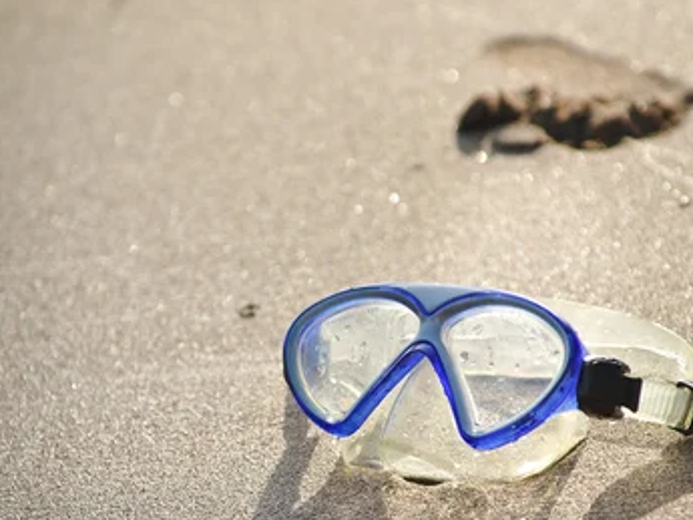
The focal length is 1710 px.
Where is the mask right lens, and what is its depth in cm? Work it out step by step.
Position in the image: (505, 362)
Edge pixels: (503, 306), (505, 422)
Size in pixels = sqrt((505 - 503)^2 + (422 - 306)^2) = 116 px
True size ≈ 6.1 cm
Depth = focal length * true size / size in pixels = 1710 * 6.1 / 116 = 89.9 cm
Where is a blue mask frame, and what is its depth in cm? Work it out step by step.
Position in the image: (440, 358)
Edge pixels: (284, 342), (577, 370)
Size in pixels = sqrt((577 - 284)^2 + (370 - 342)^2) = 294 px
True size ≈ 15.1 cm
Depth = focal length * true size / size in pixels = 1710 * 15.1 / 294 = 87.8 cm
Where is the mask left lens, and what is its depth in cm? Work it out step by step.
Position in the image: (352, 352)
Edge pixels: (308, 396), (398, 304)
Size in pixels = sqrt((398 - 308)^2 + (396 - 304)^2) = 129 px
True size ≈ 6.9 cm
Depth = focal length * true size / size in pixels = 1710 * 6.9 / 129 = 91.5 cm
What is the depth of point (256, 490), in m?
0.904
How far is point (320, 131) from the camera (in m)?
1.181
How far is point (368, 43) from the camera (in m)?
1.278
